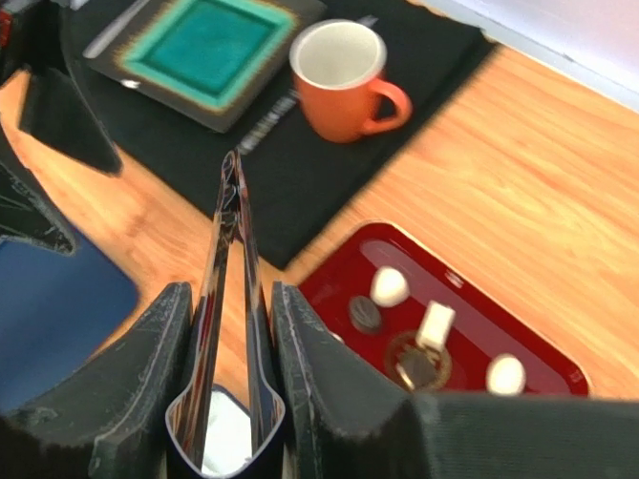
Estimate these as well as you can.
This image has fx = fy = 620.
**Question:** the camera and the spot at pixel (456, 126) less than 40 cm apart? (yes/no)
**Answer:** No

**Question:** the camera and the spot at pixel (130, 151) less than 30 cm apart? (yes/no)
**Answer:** No

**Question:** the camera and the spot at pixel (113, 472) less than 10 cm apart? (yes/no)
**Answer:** Yes

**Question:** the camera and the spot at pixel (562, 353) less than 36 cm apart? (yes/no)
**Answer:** No

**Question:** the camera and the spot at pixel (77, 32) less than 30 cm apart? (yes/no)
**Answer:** No

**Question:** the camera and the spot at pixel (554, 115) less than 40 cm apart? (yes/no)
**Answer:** No

